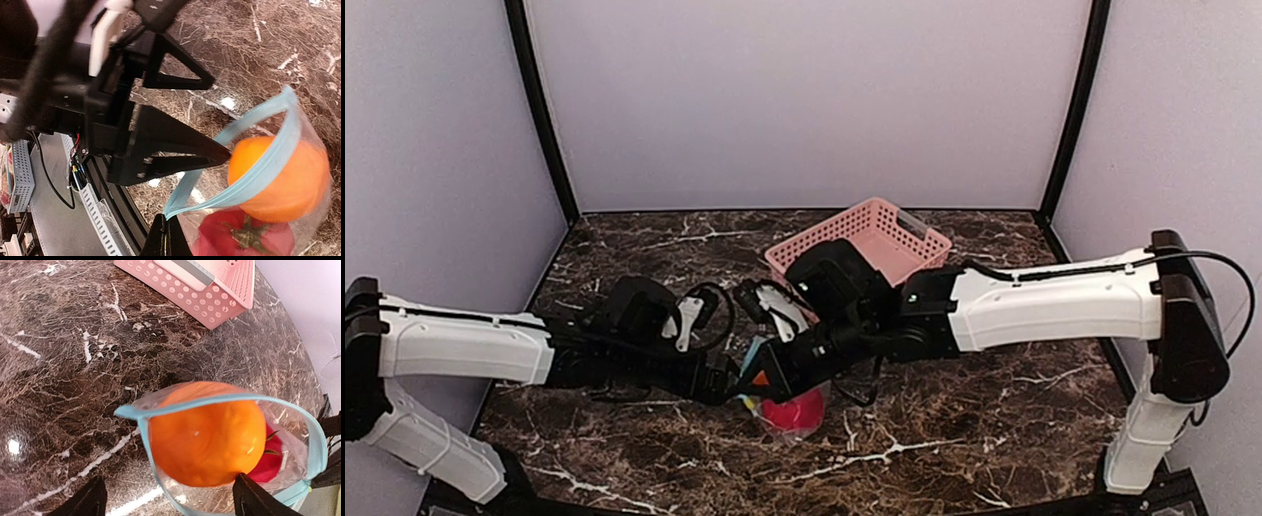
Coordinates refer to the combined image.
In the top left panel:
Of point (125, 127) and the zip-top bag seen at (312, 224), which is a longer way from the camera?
the zip-top bag seen at (312, 224)

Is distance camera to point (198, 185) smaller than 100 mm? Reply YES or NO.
NO

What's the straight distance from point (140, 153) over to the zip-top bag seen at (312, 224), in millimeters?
212 mm

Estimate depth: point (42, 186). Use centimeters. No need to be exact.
48 cm

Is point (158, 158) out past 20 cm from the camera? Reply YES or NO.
NO

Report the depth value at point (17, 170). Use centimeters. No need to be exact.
49 cm

